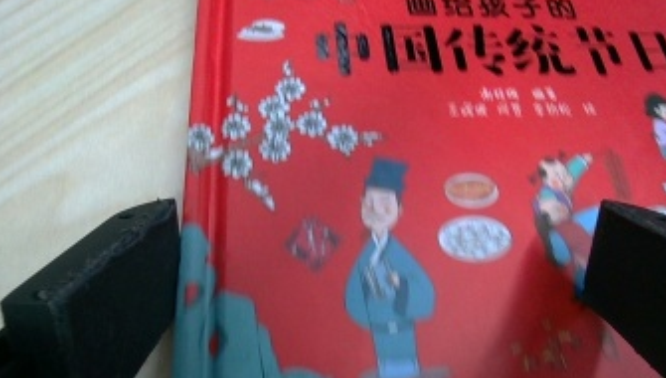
whether the spot at (434, 24) is farther from the viewer than the spot at (191, 184)
A: Yes
B: No

A

whether the spot at (102, 375) is farther from the viewer than the spot at (211, 249)
A: Yes
B: No

B

whether the spot at (156, 301) is farther from the viewer than the spot at (635, 60)
A: No
B: Yes

A

What's the distance to the spot at (398, 229) from the camera position?
A: 2.3 cm
B: 9.5 cm
C: 4.7 cm

B

How far is it from the spot at (156, 301) over to the spot at (211, 249)?

1.6 cm

